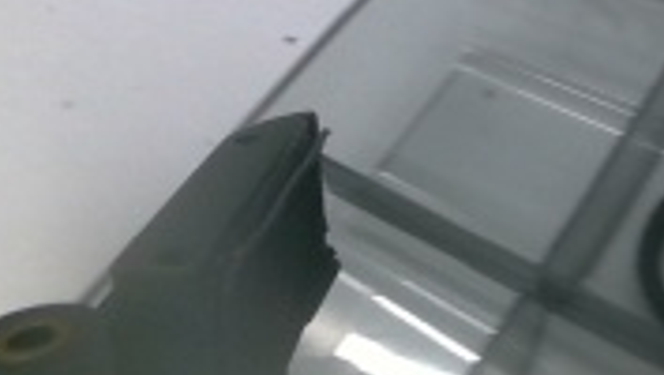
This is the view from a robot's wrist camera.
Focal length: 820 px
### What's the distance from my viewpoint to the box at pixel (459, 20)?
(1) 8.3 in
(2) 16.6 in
1

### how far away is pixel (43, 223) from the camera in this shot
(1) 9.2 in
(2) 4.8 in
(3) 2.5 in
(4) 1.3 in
1

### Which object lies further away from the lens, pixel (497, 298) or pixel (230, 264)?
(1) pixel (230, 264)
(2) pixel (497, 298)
2

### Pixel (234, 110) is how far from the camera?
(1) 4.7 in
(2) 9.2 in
2

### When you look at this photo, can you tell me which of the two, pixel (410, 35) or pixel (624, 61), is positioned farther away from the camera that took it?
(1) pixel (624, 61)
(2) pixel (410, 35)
2

